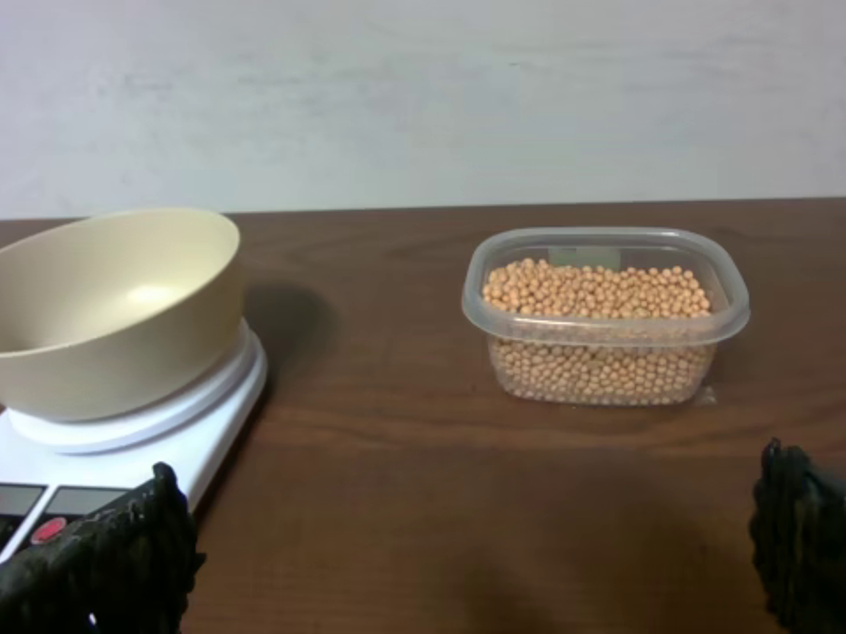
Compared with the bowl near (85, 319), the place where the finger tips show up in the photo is lower.
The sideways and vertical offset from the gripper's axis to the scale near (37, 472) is 22.9 centimeters left and 13.5 centimeters down.
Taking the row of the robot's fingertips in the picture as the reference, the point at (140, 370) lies above it.
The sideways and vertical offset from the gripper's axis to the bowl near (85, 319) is 25.7 centimeters left and 9.4 centimeters down.
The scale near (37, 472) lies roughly 31.6 centimeters from the fingertips.
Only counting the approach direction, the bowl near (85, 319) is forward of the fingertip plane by 27.8 centimeters.
